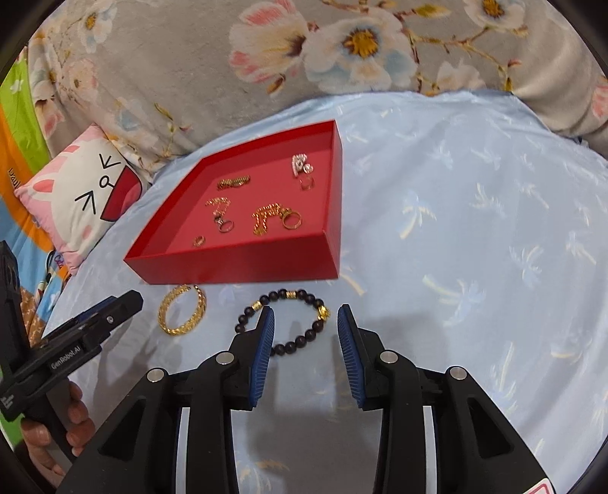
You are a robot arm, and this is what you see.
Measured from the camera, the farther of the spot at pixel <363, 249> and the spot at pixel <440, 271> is the spot at pixel <363, 249>.
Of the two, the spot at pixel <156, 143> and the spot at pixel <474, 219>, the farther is the spot at pixel <156, 143>.
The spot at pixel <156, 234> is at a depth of 27.0 centimetres.
